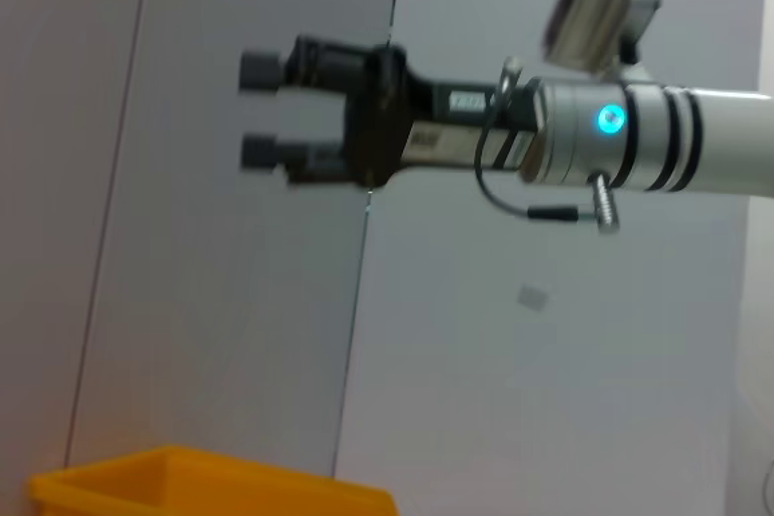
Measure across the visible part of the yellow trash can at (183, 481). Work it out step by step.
Actual size ≈ 20.5 cm
Opposite edges: (28, 481), (344, 481)
Size in pixels = 344 − 28 = 316 px
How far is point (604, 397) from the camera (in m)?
0.836
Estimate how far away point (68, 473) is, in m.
0.522
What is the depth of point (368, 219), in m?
0.933
